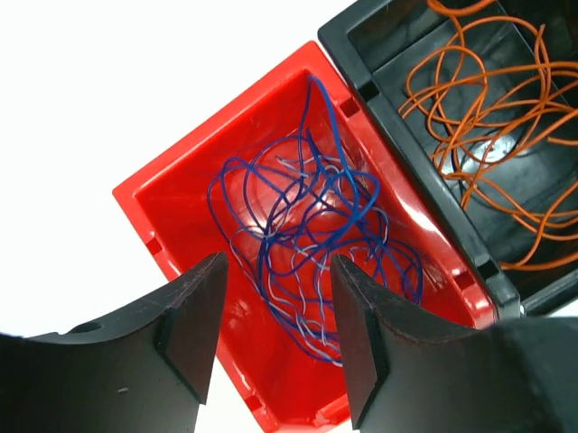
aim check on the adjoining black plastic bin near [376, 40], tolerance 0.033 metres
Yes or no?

No

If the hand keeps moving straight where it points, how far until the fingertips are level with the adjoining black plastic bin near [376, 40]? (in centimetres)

9.4 centimetres

